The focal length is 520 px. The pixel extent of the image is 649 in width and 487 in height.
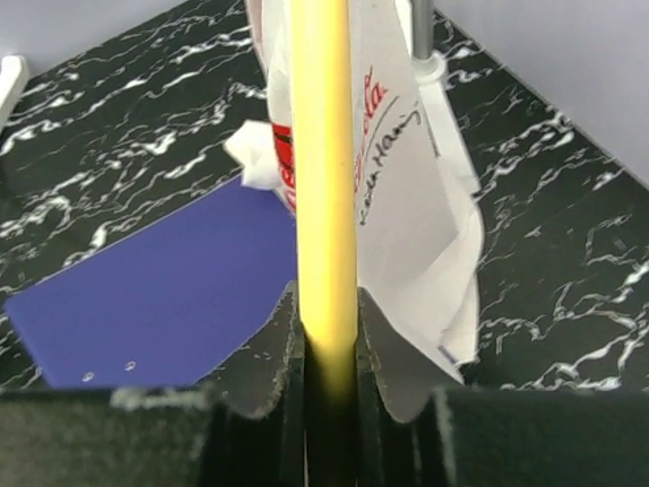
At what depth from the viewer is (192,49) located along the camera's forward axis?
0.726 m

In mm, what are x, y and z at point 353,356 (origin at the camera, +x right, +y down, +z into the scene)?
(6, 23, 105)

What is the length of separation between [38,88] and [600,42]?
72.0cm

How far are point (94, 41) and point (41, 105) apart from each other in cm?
12.9

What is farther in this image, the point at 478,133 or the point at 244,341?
the point at 478,133

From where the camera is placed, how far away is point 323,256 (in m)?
0.099

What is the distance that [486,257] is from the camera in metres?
0.523

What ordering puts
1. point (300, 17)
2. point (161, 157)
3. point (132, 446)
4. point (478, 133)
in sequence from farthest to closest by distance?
point (161, 157), point (478, 133), point (300, 17), point (132, 446)

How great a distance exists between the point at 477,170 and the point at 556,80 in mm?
137

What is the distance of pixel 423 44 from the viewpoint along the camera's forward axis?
574 mm

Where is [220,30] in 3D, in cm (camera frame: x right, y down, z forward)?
(-15.0, -30.7, 73.6)

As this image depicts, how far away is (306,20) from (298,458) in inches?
3.06

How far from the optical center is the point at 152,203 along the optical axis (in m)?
0.612

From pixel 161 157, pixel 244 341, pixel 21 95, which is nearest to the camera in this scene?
pixel 244 341

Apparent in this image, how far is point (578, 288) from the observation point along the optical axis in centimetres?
49.4

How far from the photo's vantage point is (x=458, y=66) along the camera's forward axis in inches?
25.36

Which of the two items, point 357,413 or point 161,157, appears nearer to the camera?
point 357,413

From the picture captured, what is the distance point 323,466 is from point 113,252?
465mm

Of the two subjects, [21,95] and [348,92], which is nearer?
[348,92]

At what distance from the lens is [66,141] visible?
0.677m

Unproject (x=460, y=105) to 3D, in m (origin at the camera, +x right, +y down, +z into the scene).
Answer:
(0.164, -0.167, 0.615)

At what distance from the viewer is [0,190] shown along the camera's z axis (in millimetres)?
654

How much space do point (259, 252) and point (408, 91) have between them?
1.151ft
